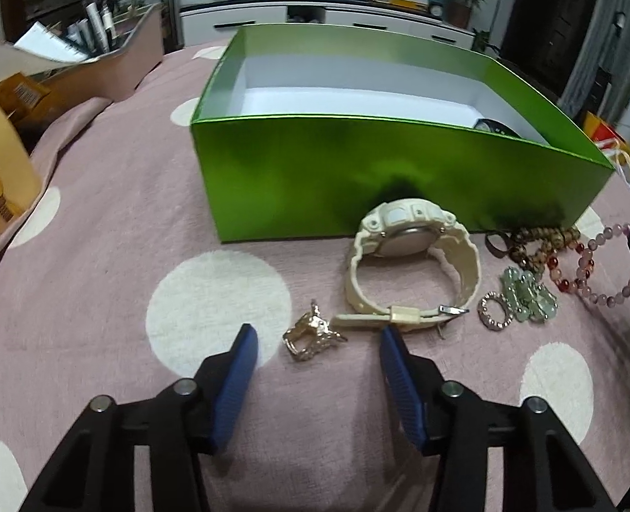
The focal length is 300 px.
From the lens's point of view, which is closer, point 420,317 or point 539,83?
point 420,317

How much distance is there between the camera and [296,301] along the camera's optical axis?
0.457ft

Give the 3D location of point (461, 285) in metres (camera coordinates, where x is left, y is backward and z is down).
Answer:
(-0.075, -0.139, 0.015)

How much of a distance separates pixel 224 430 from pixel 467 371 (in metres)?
0.111

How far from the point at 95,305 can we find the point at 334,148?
0.469 ft

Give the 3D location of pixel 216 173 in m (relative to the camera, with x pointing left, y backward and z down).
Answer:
(0.041, -0.118, -0.035)

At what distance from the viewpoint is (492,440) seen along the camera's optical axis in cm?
6.1

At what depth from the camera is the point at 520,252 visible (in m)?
0.159

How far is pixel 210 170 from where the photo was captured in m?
0.116

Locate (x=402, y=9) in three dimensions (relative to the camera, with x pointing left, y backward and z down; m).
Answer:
(-0.570, -1.403, -1.614)

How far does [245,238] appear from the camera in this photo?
15.6 centimetres

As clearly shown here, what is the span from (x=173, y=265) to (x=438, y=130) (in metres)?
0.143

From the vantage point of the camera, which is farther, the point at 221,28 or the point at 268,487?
the point at 221,28

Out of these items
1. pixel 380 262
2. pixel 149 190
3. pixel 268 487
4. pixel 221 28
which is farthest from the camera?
pixel 221 28

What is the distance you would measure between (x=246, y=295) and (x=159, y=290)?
1.81 inches

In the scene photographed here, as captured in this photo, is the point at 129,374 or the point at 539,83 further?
the point at 539,83

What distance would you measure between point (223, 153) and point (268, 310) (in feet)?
0.237

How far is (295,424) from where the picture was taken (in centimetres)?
10.6

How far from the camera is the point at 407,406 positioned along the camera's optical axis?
78 millimetres

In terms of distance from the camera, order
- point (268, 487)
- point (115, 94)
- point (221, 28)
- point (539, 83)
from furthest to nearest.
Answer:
point (539, 83), point (221, 28), point (115, 94), point (268, 487)

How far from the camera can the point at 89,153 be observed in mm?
203

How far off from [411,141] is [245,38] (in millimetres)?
215

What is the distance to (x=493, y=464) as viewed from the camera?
0.094m
